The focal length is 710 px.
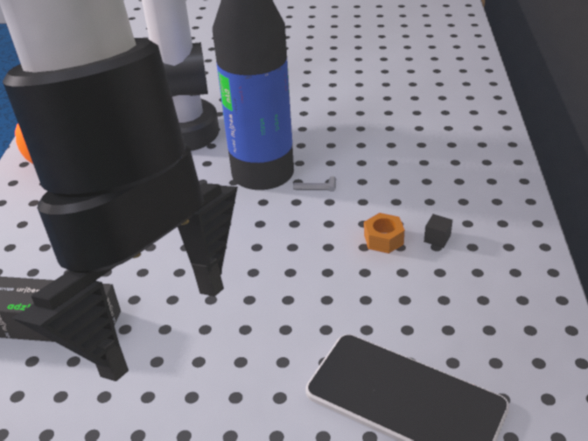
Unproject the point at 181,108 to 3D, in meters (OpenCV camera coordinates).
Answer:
(-0.137, -0.137, 0.869)

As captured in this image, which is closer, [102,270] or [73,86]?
[73,86]

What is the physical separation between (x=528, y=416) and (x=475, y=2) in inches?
32.71

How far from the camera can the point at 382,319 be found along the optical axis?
2.184 feet

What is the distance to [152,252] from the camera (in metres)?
0.755

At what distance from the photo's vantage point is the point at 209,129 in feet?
2.916

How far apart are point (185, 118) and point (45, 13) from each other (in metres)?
0.601

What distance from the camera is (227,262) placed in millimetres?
736

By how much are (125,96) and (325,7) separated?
3.195 feet

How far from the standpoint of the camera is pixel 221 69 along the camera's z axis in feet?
2.436

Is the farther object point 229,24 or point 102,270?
point 229,24

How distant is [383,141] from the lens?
0.892 metres

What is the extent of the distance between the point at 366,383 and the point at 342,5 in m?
0.793

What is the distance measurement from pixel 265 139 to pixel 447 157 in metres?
0.233

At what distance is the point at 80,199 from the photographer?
30.7 centimetres

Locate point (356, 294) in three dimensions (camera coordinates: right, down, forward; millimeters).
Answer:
(62, 73, 693)

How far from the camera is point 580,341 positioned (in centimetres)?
63.3

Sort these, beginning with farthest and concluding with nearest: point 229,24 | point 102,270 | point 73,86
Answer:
point 229,24
point 102,270
point 73,86

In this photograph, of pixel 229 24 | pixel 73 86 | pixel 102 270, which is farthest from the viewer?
pixel 229 24

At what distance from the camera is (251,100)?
749 mm

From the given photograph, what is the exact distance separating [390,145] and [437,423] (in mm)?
408

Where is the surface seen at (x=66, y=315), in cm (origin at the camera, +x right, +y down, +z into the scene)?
(-9.9, 4.1, 31.3)
